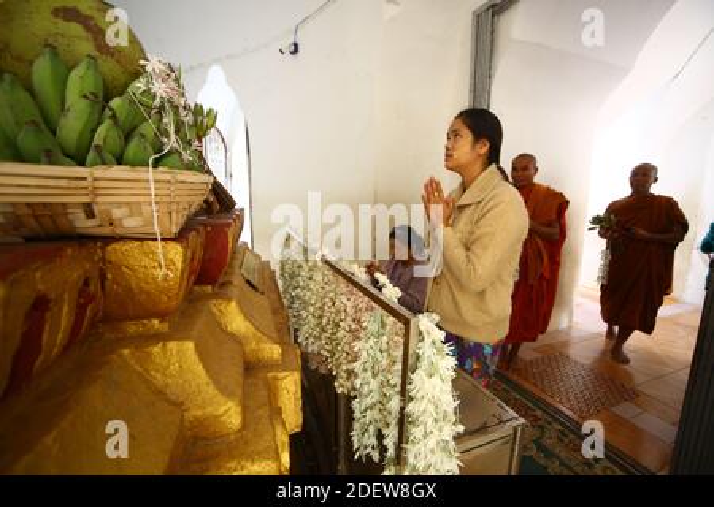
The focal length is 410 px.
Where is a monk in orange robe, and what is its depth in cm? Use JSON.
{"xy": [535, 257], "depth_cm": 278.2}
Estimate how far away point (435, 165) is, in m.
2.94
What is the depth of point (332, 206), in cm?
280.1
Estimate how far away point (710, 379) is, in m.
1.57
